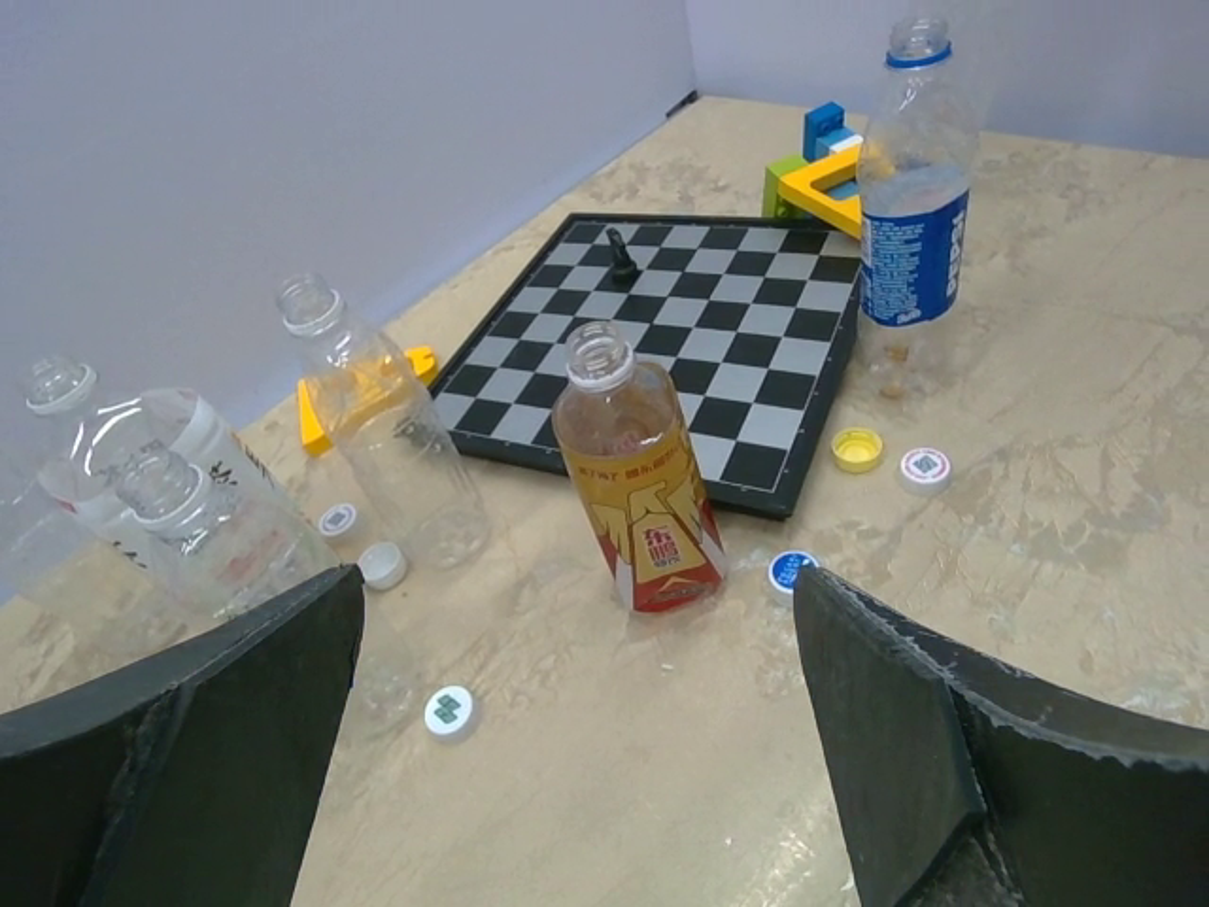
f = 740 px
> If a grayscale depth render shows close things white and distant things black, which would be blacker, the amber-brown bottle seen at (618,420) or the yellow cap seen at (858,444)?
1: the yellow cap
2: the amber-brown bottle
1
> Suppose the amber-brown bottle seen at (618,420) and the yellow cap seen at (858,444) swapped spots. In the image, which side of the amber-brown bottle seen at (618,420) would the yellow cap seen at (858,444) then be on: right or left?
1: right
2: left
2
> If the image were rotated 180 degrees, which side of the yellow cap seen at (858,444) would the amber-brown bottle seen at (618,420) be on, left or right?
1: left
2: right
2
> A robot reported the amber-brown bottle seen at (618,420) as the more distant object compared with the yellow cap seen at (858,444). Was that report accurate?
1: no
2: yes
1
